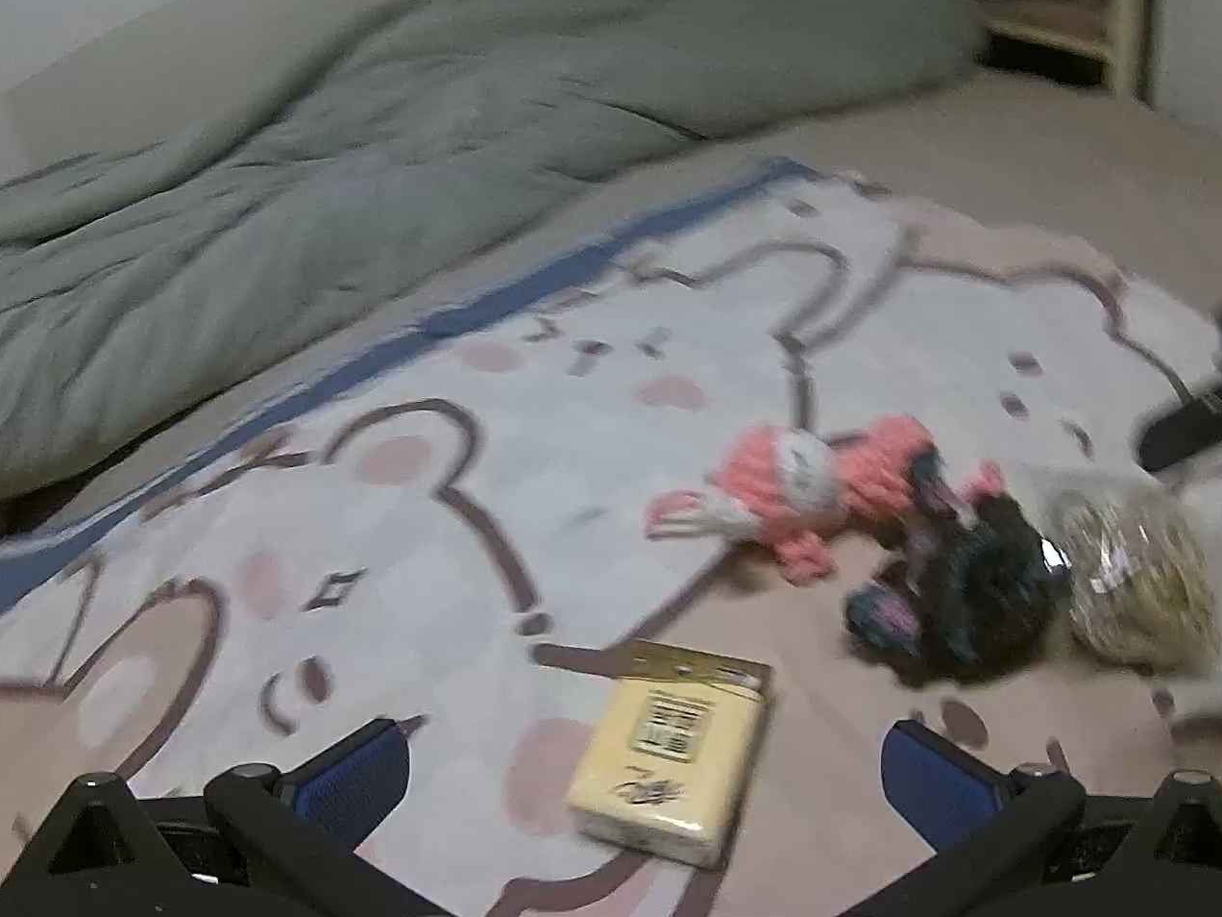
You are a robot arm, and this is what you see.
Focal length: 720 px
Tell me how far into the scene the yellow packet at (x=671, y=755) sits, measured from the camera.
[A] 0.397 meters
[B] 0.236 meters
B
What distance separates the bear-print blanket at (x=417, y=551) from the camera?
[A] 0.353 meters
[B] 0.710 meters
A
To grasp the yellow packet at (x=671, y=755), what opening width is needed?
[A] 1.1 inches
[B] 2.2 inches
B
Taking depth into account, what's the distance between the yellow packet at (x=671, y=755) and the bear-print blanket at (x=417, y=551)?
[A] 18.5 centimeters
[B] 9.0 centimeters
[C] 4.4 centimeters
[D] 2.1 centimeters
A
